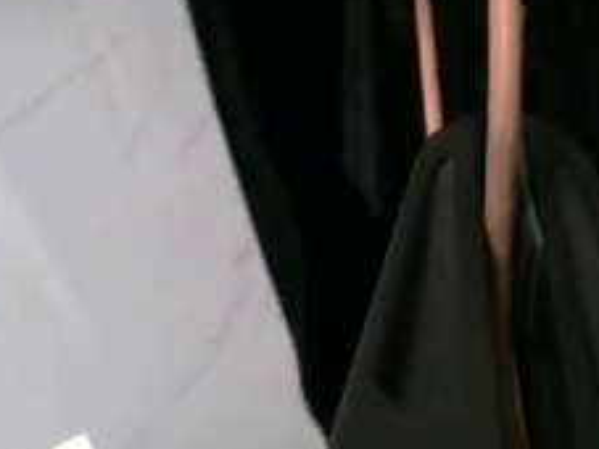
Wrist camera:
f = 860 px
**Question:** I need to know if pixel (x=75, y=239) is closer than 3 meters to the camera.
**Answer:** Yes

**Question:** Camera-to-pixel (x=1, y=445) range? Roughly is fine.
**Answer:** Approx. 1.4 meters

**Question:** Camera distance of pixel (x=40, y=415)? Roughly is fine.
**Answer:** Approx. 1.5 meters

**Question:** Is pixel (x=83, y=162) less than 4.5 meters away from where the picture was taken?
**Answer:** Yes

